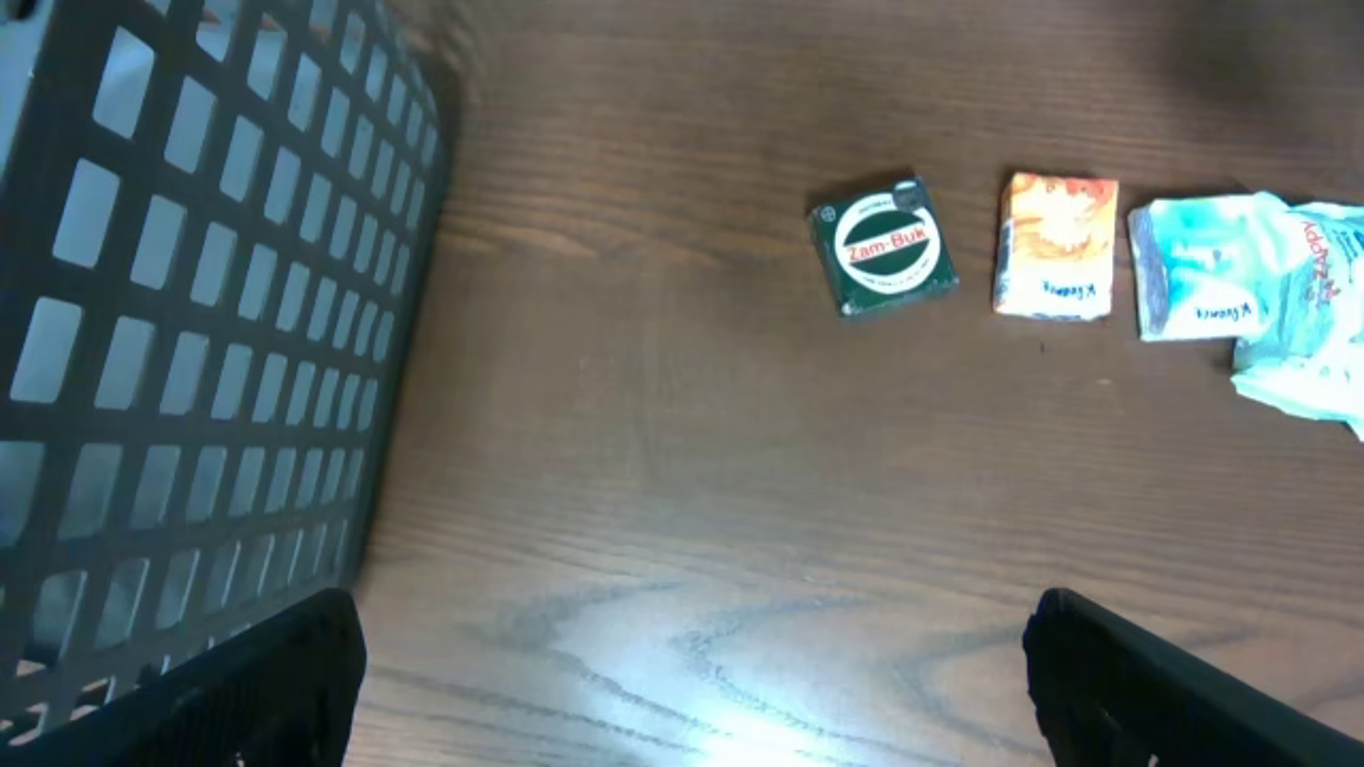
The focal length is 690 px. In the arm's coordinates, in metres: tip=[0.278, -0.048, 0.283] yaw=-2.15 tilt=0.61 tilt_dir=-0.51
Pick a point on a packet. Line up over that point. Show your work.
Packet: at (1053, 278)
Spot straight below the gripper: (708, 524)
Error right in the image: about 0.181 m
Error up in the image: about 0.130 m
Image right, in the arm's axes = (cos(yaw), sin(yaw)) = (cos(-2.15), sin(-2.15)) = (-0.547, -0.837)
Image up, in the arm's axes = (-sin(yaw), cos(yaw)) = (0.837, -0.547)
Move = error right * image right + error up * image up = 0.181 * (-0.547, -0.837) + 0.130 * (0.837, -0.547) = (0.010, -0.223) m
Goal = tip + move = (0.278, -0.048) + (0.010, -0.223) = (0.288, -0.271) m
Length of the move = sqrt(0.010^2 + (-0.223)^2) = 0.223 m
Lined up before moving (within 0.02 m)? 0.223 >= 0.02, so no
